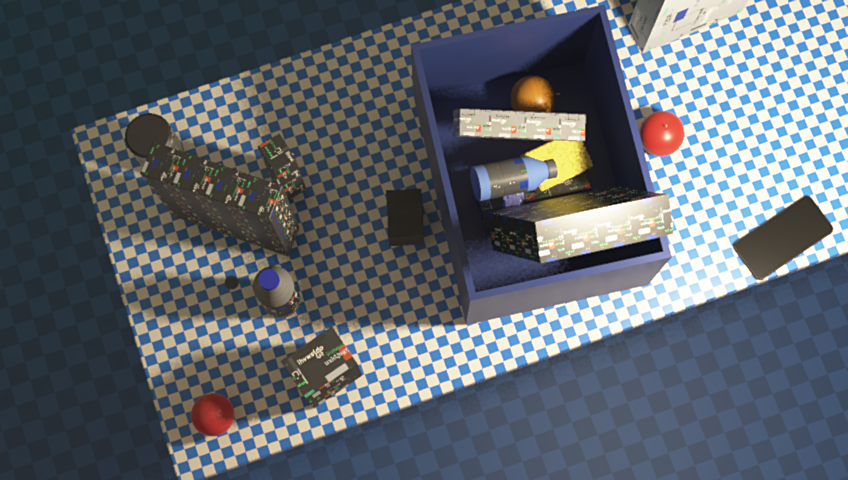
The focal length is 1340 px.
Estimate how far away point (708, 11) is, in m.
2.169
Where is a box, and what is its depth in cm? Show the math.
Position in the image: (580, 223)
Edge pixels: (492, 242), (669, 205)
Size in pixels = √((669 − 492)² + (242 − 205)²) = 181 px
True size ≈ 26.4 cm
Distance from the camera = focal length × true size ÷ size in pixels = 1340 × 26.4 ÷ 181 = 195.4 cm
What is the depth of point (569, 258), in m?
2.159
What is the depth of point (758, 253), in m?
2.154
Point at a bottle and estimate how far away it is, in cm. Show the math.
Position in the image: (511, 176)
Edge pixels: (472, 184), (556, 167)
Size in pixels = √((556 − 472)² + (184 − 167)²) = 86 px
True size ≈ 13.0 cm
Distance from the camera = focal length × true size ÷ size in pixels = 1340 × 13.0 ÷ 86 = 202.6 cm
